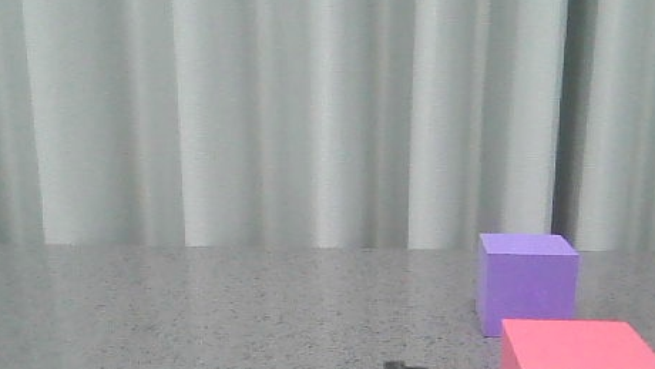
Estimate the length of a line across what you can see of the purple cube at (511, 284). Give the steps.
True size ≈ 6.5 cm
Edges: (477, 284), (575, 284)
Size in pixels = 575 - 477 = 98 px
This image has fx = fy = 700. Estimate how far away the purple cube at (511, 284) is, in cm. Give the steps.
Distance from the camera = focal length * true size / size in pixels = 700 * 6.5 / 98 = 46.4 cm
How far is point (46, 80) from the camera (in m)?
0.67
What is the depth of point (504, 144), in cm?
70.3
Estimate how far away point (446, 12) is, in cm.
65.6
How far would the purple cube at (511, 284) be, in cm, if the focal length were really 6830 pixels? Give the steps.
Distance from the camera = focal length * true size / size in pixels = 6830 * 6.5 / 98 = 453.0 cm
